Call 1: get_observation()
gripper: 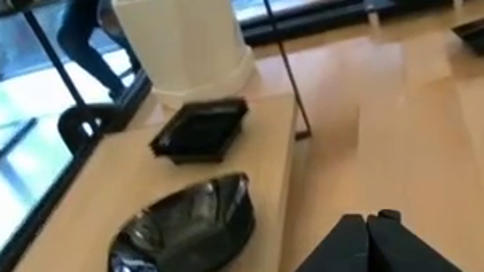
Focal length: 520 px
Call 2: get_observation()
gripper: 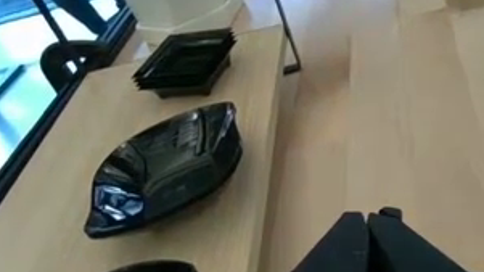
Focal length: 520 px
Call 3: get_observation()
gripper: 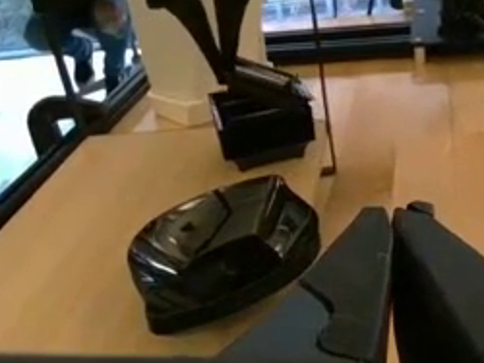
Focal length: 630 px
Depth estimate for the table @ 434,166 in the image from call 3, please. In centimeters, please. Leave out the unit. 49.2
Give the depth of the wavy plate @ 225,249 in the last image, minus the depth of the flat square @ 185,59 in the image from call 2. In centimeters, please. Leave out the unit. -7.1
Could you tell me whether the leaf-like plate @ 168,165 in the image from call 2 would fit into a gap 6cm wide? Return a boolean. false
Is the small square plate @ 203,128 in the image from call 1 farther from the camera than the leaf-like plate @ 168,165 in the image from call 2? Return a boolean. true
